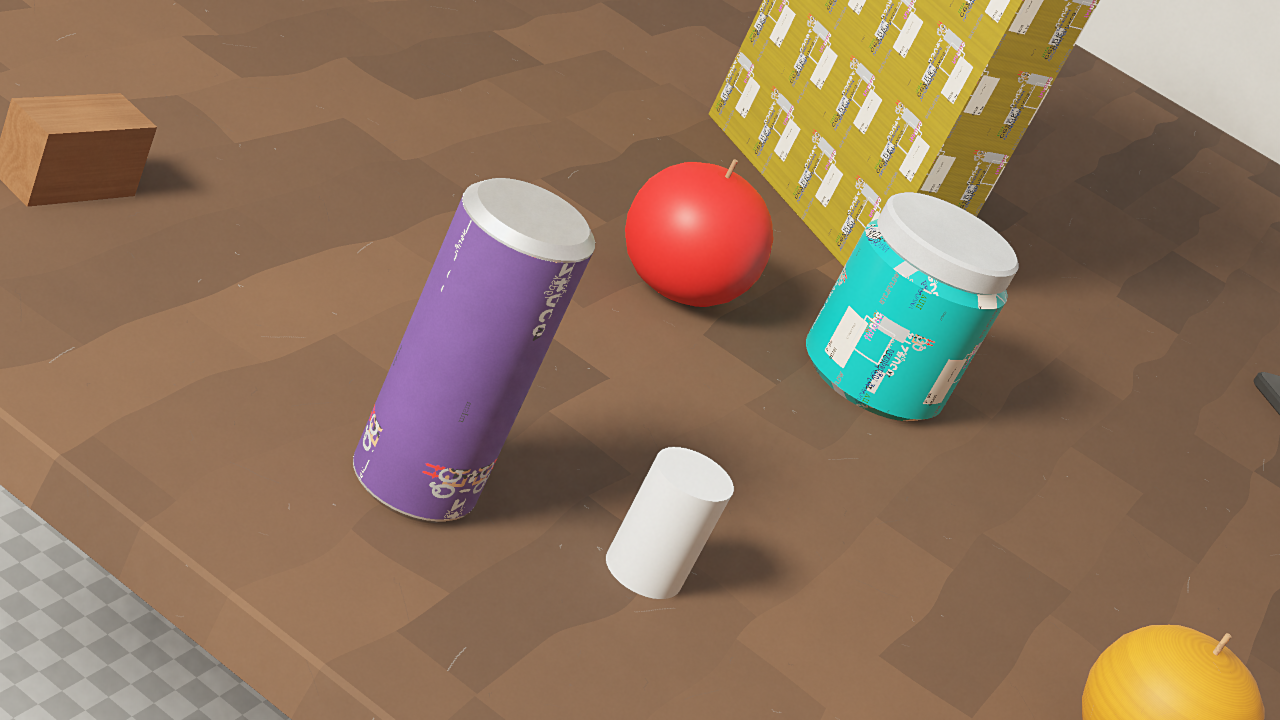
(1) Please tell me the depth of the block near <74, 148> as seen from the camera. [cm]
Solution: approximately 83.1 cm
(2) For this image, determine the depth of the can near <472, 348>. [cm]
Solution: approximately 71.5 cm
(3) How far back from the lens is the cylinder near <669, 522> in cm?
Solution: approximately 76.3 cm
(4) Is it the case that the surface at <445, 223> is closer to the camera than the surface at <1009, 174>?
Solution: yep
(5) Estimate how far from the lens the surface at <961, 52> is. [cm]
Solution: approximately 107.6 cm
